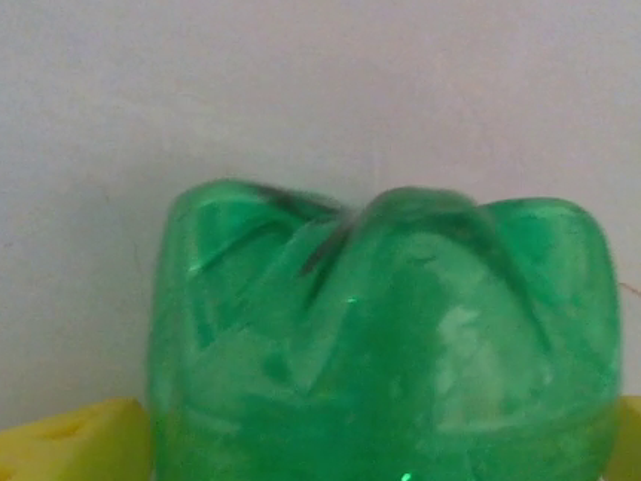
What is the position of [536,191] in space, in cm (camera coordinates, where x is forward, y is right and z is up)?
(12.1, 4.6, 1.0)

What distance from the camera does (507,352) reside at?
72mm

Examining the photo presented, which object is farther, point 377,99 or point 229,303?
point 377,99

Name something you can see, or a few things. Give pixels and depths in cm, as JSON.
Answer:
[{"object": "green bottle", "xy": [387, 329], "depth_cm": 7.0}]

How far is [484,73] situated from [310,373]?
0.253 feet

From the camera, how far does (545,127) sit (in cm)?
12.1

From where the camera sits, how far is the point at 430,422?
0.224 ft

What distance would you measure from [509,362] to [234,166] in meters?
0.059

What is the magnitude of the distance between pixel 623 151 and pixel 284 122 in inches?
3.07

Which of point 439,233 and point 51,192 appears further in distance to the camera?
point 51,192

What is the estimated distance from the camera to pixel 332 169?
110mm

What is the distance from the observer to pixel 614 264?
127 mm

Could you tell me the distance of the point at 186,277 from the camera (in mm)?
78

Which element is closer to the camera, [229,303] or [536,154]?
[229,303]

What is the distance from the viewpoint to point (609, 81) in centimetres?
12.5

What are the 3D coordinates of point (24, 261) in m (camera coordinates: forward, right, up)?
(0.099, -0.048, -0.003)

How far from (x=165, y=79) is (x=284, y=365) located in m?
0.058

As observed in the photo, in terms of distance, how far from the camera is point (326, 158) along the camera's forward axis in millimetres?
110
